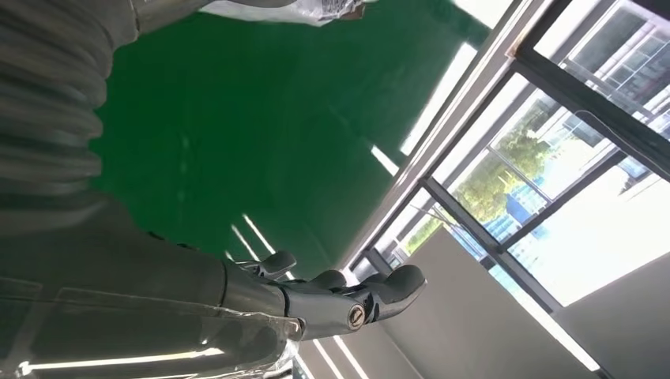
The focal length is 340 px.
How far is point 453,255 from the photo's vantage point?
7.971ft

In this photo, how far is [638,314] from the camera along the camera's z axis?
2073 millimetres

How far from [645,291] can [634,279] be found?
7.9 cm

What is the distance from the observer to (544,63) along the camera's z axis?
7.033 ft

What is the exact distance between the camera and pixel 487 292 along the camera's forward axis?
7.629ft

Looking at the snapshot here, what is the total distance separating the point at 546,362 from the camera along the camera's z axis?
2192 mm

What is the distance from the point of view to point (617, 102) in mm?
1972

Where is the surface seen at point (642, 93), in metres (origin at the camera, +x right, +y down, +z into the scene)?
(1.727, -0.563, 1.885)

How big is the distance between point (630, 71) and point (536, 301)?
1.684 meters

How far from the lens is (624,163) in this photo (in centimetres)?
205.3

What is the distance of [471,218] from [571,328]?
1.045m

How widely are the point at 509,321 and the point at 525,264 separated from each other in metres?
0.606

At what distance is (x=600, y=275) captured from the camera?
2.283 meters

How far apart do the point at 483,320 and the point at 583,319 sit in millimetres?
681

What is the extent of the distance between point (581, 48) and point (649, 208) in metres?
1.039

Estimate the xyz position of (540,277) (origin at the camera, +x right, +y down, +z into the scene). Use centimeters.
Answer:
(159.4, 64.7, 261.0)

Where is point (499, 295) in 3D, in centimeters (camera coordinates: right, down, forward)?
(112.5, 69.1, 229.5)

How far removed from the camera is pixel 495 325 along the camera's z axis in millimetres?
2305
